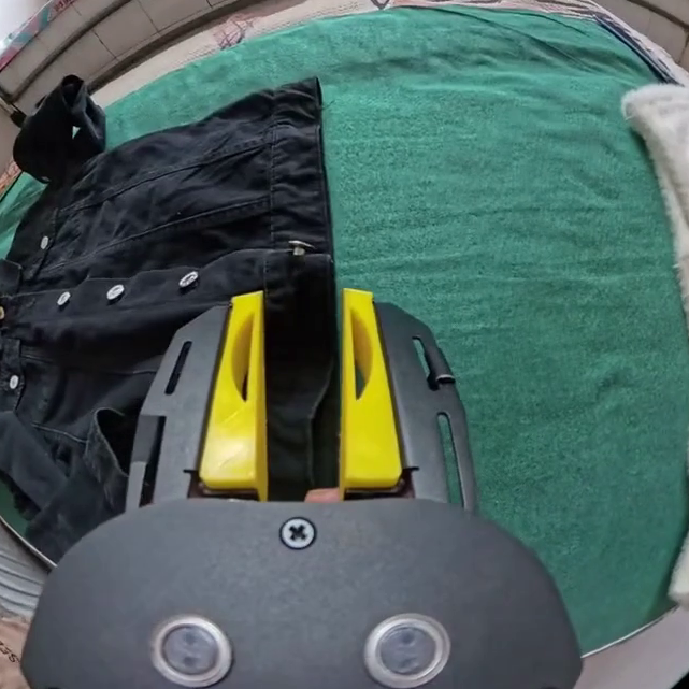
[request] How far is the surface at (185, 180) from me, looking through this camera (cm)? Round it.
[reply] 49 cm.
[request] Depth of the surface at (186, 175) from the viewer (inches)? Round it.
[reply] 20 in.
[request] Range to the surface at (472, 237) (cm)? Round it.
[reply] 41 cm.
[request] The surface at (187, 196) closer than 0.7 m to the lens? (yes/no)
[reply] Yes.
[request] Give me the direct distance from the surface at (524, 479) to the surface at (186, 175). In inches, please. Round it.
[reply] 31 in.
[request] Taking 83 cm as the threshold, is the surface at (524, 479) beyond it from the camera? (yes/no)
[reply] No.
